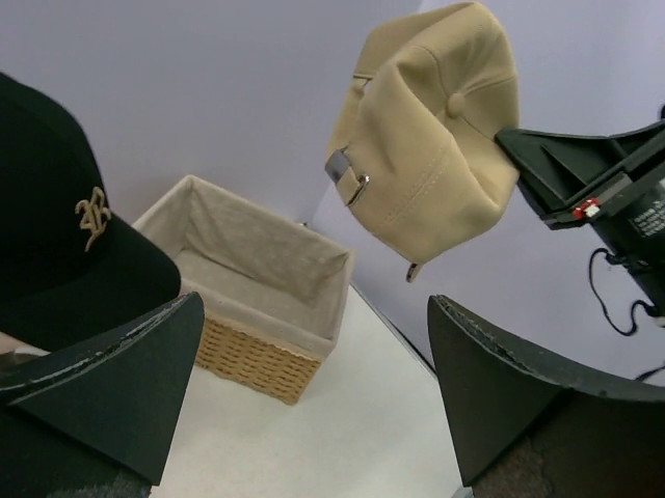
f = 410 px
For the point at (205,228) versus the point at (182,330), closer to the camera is the point at (182,330).
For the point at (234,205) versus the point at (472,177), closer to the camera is the point at (472,177).
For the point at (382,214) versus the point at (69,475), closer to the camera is the point at (69,475).
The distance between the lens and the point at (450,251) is 87.5 cm.
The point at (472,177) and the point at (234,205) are 57.5 cm apart.
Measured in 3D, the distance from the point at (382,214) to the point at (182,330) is 16.6 cm.
